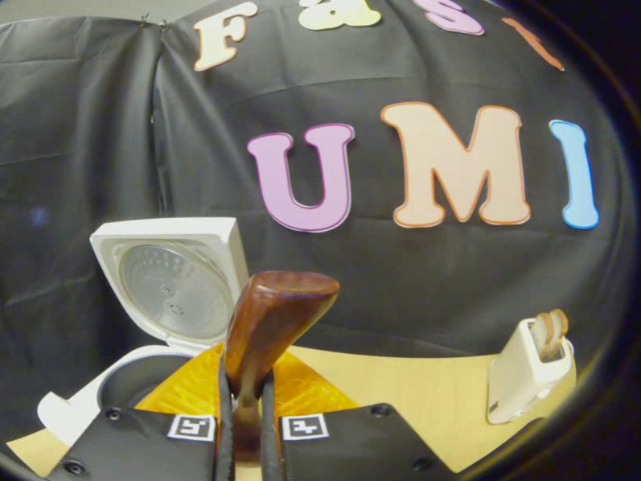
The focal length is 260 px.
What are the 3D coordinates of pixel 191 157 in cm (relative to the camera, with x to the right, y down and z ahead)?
(-37.9, -29.6, 68.6)

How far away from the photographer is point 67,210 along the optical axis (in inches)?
16.89

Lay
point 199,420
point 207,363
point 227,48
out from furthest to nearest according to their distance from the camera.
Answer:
1. point 227,48
2. point 207,363
3. point 199,420

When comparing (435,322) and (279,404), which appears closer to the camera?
(279,404)

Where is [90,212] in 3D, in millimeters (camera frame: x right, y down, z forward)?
(-612, -90, 496)

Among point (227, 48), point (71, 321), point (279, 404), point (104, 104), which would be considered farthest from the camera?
point (227, 48)

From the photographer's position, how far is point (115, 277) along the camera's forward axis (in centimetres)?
27.6

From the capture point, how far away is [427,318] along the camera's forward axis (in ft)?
2.19

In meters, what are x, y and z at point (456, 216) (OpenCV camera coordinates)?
(0.346, -0.063, 0.581)

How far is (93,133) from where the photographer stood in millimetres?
473

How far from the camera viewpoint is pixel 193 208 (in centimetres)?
69.3

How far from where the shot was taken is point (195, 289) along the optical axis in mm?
277

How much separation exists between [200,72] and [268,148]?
43.7cm

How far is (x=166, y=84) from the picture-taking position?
63.4 cm

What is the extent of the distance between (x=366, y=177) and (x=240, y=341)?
593mm

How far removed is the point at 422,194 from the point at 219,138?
603mm

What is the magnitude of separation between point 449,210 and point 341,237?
294mm

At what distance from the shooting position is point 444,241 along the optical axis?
0.61m

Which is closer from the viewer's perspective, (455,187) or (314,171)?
(455,187)

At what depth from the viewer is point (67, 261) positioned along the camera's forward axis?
429 millimetres

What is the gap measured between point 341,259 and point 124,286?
0.52 m

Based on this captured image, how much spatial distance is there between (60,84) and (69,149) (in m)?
0.27

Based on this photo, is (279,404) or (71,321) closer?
(279,404)
